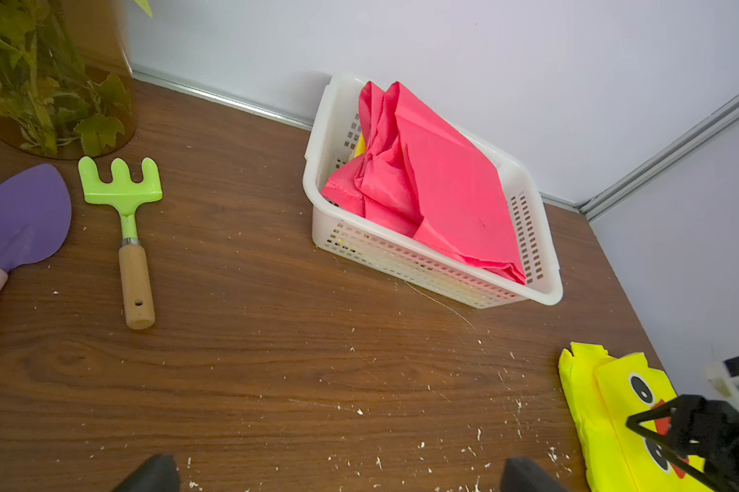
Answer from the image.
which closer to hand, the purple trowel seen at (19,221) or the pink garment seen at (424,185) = The pink garment
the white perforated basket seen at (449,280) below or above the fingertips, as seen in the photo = Above
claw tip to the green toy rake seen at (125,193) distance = 37 centimeters
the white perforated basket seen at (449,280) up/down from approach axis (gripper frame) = 11 centimeters down
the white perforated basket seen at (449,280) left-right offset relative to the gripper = 14 centimeters right
